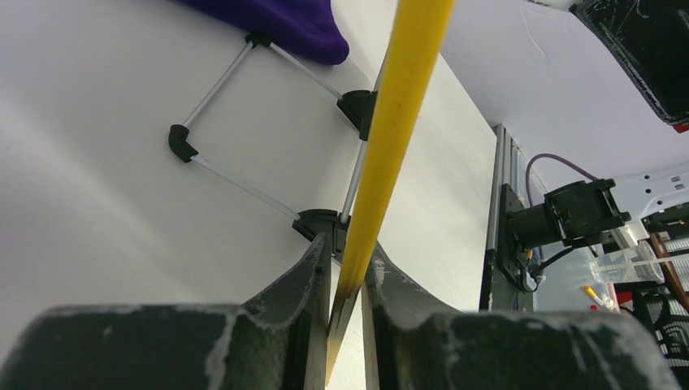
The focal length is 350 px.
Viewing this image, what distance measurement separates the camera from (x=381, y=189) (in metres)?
0.070

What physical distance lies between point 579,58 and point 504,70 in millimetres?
129

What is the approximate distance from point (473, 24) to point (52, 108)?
2.276ft

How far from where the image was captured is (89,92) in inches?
7.93

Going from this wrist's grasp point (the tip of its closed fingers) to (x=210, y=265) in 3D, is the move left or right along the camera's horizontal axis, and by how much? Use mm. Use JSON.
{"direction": "left", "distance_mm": 84}

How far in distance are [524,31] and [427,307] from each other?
2.425ft

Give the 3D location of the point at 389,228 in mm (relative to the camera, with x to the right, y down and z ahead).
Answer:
(40, 33, 355)

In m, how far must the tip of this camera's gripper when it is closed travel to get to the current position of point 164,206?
0.124

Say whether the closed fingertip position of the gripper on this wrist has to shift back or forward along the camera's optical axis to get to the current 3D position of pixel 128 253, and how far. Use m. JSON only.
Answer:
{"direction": "forward", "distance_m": 0.036}

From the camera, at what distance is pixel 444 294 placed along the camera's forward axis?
37.7cm

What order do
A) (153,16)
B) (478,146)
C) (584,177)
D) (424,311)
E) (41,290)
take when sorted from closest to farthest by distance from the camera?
1. (424,311)
2. (41,290)
3. (153,16)
4. (478,146)
5. (584,177)

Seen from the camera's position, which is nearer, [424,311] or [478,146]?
[424,311]

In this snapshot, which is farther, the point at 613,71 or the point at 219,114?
the point at 613,71

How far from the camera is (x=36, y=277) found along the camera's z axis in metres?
0.157

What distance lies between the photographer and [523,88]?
28.41 inches

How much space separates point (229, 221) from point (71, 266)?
87 mm

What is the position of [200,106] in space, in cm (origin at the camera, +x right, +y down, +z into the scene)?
(-10.7, -6.4, 24.9)

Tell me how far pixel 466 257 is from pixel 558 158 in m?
0.496

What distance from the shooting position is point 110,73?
0.702 ft

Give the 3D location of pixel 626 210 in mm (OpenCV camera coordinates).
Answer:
(356, 18, 447)

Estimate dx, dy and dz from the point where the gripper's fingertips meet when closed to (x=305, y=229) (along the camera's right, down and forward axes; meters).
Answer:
(-0.032, 0.007, 0.119)

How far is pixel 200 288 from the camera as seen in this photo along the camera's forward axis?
205 mm

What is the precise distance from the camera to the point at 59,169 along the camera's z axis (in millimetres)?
178

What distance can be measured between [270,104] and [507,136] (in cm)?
62.5

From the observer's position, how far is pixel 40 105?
7.19 inches

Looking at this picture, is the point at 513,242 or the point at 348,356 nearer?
the point at 348,356

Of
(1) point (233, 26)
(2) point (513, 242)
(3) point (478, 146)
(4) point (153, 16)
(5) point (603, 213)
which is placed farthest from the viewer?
(3) point (478, 146)
